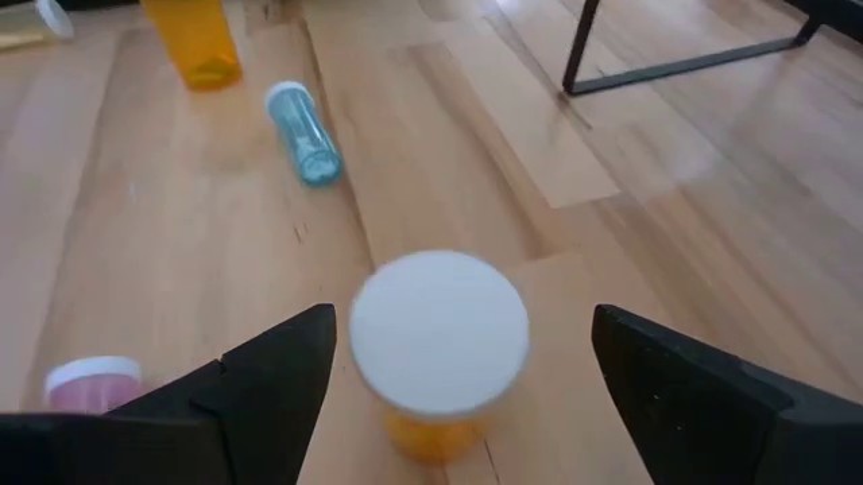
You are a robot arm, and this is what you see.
The lateral shift required before the jaws line up with the white cap seen at x=438, y=314 is 0.8 cm left.
From the viewpoint of this photo, the white cap seen at x=438, y=314 is 10.7 cm away.
